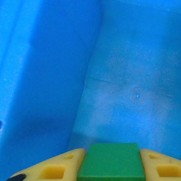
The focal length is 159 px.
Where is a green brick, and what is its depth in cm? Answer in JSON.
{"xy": [110, 160], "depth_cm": 7.9}
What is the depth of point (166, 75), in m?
0.180
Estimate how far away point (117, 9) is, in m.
0.191
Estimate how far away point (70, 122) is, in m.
0.167
